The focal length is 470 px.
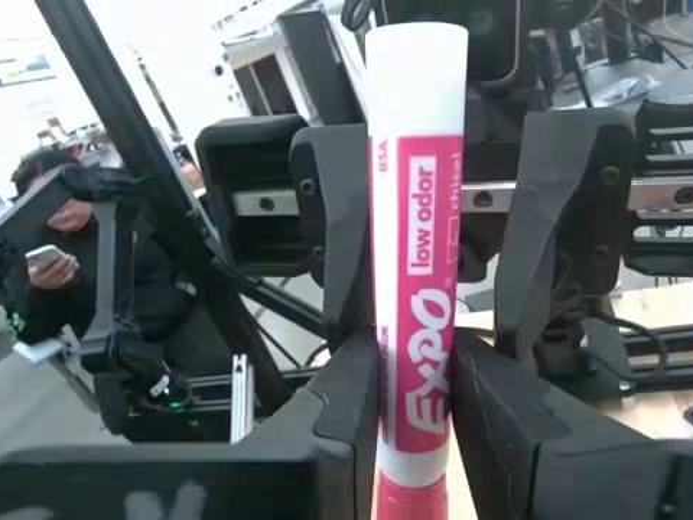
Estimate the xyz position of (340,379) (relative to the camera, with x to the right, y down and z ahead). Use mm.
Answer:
(-1, 20, 77)

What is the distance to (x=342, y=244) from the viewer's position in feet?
0.372

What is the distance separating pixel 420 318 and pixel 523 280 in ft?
0.076

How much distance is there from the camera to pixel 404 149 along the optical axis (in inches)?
3.21

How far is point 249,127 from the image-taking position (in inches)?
6.33

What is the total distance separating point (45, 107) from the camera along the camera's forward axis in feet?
13.294

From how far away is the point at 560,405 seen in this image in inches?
2.60

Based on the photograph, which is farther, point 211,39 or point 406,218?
point 211,39

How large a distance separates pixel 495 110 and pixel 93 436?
2756 mm

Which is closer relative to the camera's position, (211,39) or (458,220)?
(458,220)

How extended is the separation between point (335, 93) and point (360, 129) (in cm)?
412.9

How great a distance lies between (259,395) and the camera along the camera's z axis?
0.607 metres

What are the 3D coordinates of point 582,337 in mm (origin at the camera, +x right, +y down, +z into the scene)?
(239, 78, 460)

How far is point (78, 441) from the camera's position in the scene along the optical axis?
2.388 m

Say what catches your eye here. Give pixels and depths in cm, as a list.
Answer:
- pink marker (412,289): 8.8 cm

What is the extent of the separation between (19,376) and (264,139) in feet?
13.384

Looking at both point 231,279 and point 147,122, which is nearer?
point 147,122

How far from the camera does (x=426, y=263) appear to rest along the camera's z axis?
0.284 feet
